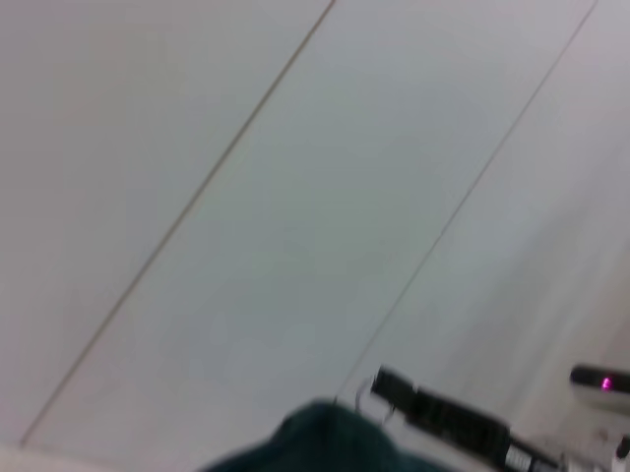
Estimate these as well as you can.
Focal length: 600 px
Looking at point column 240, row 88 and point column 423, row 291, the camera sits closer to point column 240, row 88.
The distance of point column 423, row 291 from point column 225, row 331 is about 31 cm.
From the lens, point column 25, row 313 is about 43 cm away.
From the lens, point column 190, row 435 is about 60 cm away.
